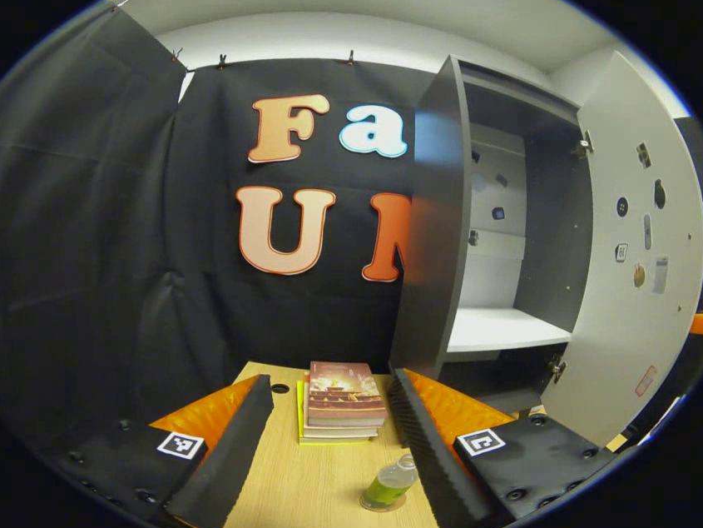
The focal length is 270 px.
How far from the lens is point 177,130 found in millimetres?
729

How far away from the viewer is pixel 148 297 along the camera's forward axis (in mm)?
680

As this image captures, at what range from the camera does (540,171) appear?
0.61 meters

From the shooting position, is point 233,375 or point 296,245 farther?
point 233,375

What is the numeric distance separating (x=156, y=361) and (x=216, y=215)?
0.64 metres

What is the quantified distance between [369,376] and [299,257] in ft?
1.56

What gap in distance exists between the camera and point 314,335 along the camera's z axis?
0.91 meters

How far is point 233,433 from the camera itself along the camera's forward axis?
0.260ft

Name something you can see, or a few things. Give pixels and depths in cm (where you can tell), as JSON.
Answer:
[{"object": "wooden table", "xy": [314, 486]}, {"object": "cabinet", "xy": [506, 228], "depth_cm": 70.5}, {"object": "single coaster", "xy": [398, 505]}]

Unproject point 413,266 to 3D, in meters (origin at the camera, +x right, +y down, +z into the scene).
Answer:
(0.154, 0.009, 0.653)

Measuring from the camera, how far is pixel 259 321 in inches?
35.97

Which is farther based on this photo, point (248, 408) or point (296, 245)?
point (296, 245)

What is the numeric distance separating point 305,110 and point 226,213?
519 millimetres

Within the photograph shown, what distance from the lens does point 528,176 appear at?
67.0cm

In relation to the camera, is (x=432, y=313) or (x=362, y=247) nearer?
(x=432, y=313)

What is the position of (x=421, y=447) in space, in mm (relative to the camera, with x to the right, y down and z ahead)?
(30, 85, 81)

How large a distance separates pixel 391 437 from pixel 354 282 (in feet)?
1.81

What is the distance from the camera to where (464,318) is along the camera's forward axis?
590 millimetres
